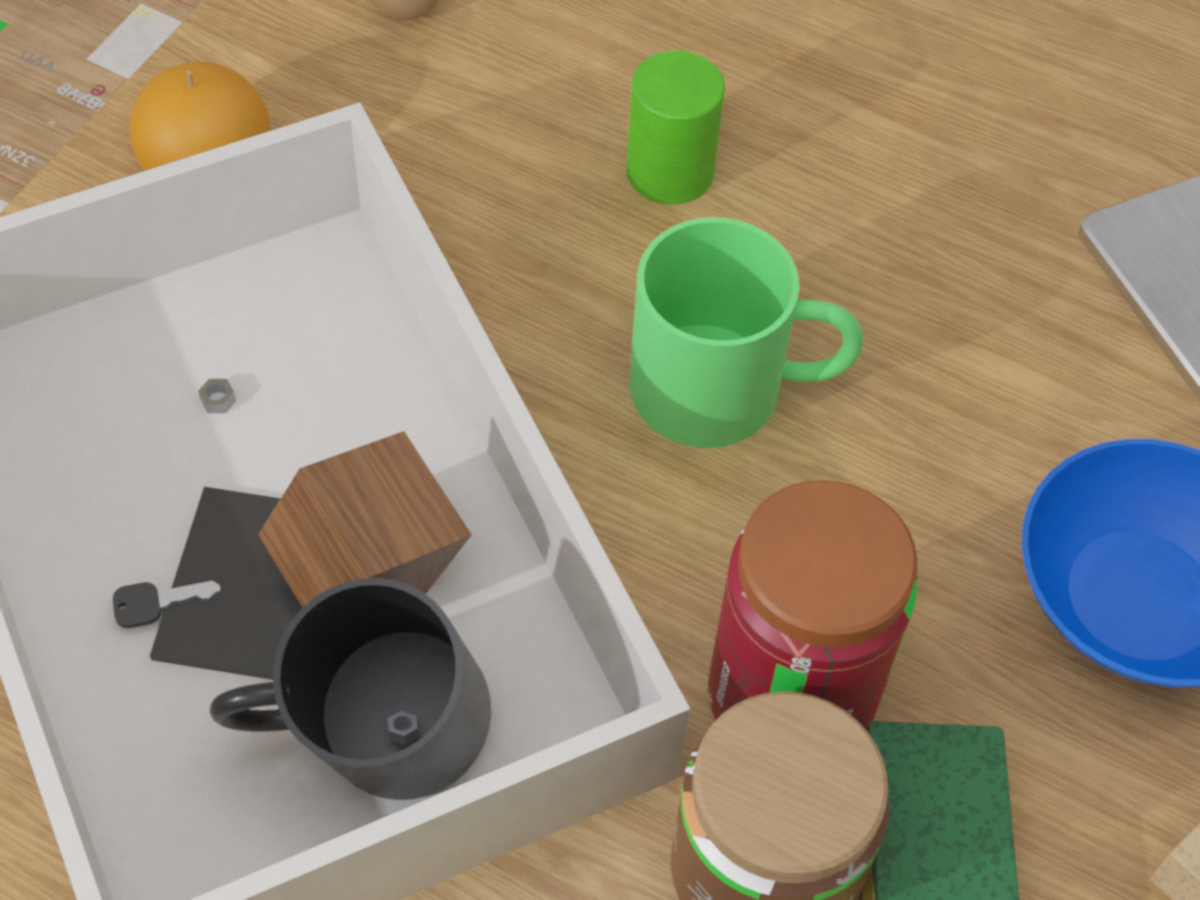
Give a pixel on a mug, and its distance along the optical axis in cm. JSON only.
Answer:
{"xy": [368, 680], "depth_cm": 87.8}

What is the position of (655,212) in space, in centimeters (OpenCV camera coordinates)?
(3.1, -13.2, 105.9)

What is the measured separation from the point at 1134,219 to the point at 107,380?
560 millimetres

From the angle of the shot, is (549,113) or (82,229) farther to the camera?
(549,113)

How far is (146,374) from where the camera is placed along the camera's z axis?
985mm

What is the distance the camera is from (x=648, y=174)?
104.6 centimetres

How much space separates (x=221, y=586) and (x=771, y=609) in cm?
28.7

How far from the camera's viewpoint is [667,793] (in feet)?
2.86

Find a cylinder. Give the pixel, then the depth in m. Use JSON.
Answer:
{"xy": [674, 126], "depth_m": 1.008}

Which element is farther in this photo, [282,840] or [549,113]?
[549,113]

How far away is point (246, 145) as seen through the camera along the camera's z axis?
0.98m

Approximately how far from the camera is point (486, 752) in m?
0.88

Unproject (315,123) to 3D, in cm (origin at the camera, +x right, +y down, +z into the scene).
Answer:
(-14.7, -16.9, 98.6)

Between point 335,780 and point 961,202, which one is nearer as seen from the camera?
point 335,780

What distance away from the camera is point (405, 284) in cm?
100.9

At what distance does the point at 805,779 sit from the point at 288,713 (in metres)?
0.21

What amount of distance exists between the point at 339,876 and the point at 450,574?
184 millimetres

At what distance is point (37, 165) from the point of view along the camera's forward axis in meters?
2.05

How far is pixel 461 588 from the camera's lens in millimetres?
924
